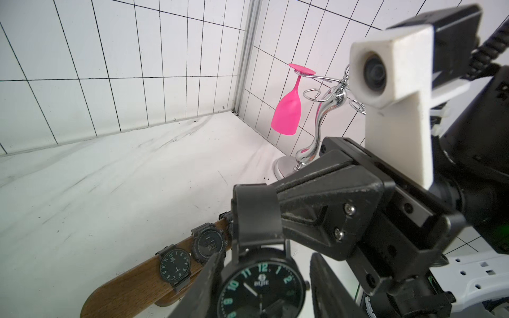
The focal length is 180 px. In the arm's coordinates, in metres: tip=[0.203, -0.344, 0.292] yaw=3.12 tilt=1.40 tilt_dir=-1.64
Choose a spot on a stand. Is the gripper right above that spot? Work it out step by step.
Stand: at (132, 288)
Where the gripper would land: (261, 260)
Offset right in the picture ≈ -0.105 m
Offset up in the picture ≈ 0.038 m, ignoring height (the point only appears below the landing spot because of the viewpoint)
Picture right, in the arm's axes = (cos(yaw), sin(yaw)) = (cos(3.12), sin(3.12)) = (-1.000, 0.022)
Picture up, in the arm's axes = (-sin(yaw), cos(yaw)) = (-0.022, -1.000)
Move = offset right * picture right + offset up * picture up = -0.105 * (-1.000, 0.022) + 0.038 * (-0.022, -1.000) = (0.104, -0.040) m
Goal = tip + move = (0.203, -0.344) + (0.104, -0.040) = (0.307, -0.384) m
Length of the move = sqrt(0.104^2 + (-0.040)^2) = 0.111 m
Lined up (within 0.02 m)? 0.111 >= 0.02, so no
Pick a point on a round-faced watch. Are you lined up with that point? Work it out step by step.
Round-faced watch: at (175, 266)
Where the gripper would land: (261, 260)
Offset right in the picture ≈ -0.064 m
Offset up in the picture ≈ 0.066 m, ignoring height (the point only appears below the landing spot because of the viewpoint)
Picture right, in the arm's axes = (cos(yaw), sin(yaw)) = (cos(3.12), sin(3.12)) = (-1.000, 0.022)
Picture up, in the arm's axes = (-sin(yaw), cos(yaw)) = (-0.022, -1.000)
Move = offset right * picture right + offset up * picture up = -0.064 * (-1.000, 0.022) + 0.066 * (-0.022, -1.000) = (0.063, -0.067) m
Goal = tip + move = (0.203, -0.344) + (0.063, -0.067) = (0.266, -0.411) m
Length of the move = sqrt(0.063^2 + (-0.067)^2) = 0.092 m
Lined up (within 0.02 m)? 0.092 >= 0.02, so no
